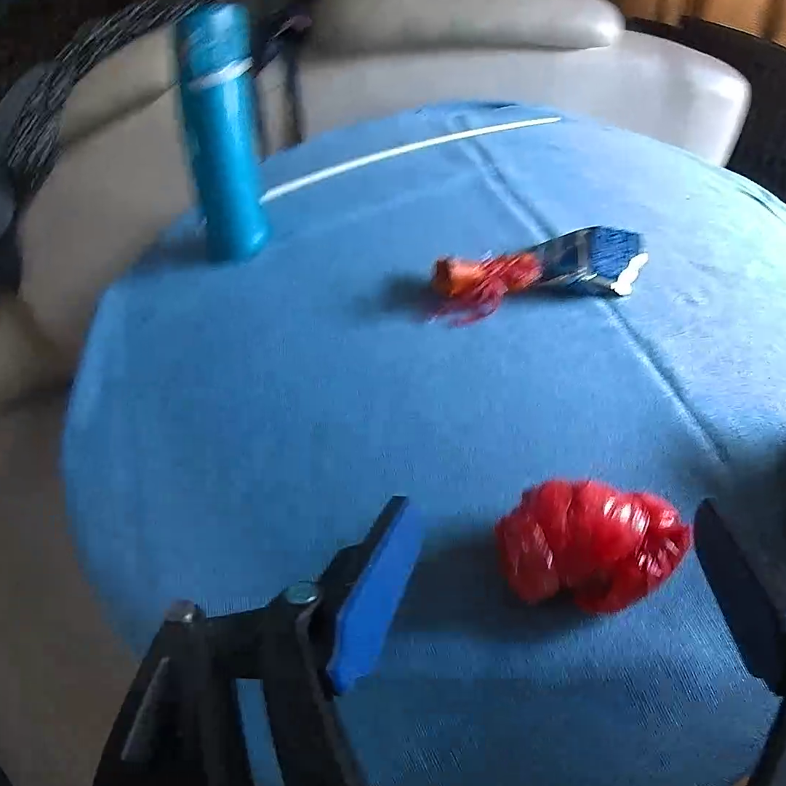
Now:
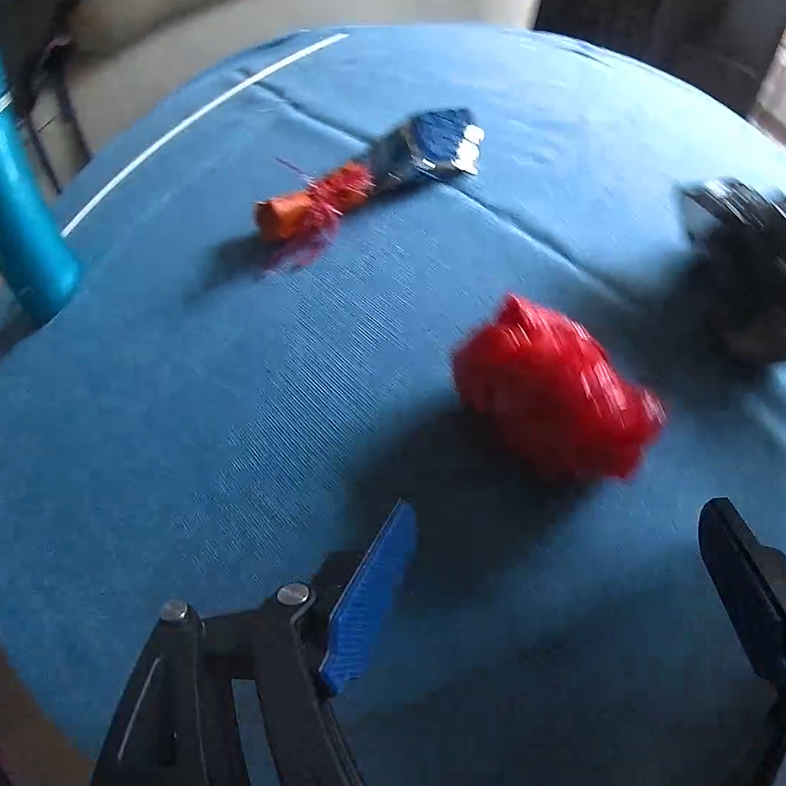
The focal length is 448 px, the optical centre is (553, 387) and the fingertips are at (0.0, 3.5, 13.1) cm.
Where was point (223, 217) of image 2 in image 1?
[406, 253]
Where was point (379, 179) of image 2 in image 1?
[545, 275]
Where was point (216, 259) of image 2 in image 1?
[388, 287]
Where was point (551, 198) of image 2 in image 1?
[686, 340]
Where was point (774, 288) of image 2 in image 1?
out of view
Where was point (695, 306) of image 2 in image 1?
[785, 483]
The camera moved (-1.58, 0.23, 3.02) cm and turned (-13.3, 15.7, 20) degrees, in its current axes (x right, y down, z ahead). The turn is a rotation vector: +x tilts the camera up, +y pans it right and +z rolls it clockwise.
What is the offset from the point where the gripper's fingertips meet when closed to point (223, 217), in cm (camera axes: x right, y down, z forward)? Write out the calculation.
Same point in image 1: (406, 253)
Lens distortion: too large to triangulate
Depth ≈ 21.1 cm
Right of the camera ≈ -21.0 cm
Down from the camera ≈ -10.8 cm
Offset = (right, down, depth) − fingertips = (-21.0, -10.8, 21.1) − (0.0, 3.5, 13.1) = (-21.0, -14.3, 8.0) cm
Would the fingertips close on that exact spot? no
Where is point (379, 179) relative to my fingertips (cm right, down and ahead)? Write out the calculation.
Same point in image 1: (545, 275)
Lens distortion: too large to triangulate
Depth ≈ 23.1 cm
Right of the camera ≈ -10.4 cm
Down from the camera ≈ -12.4 cm
Offset = (right, down, depth) − fingertips = (-10.4, -12.4, 23.1) − (0.0, 3.5, 13.1) = (-10.4, -15.9, 10.0) cm
Would the fingertips close on that exact spot? no
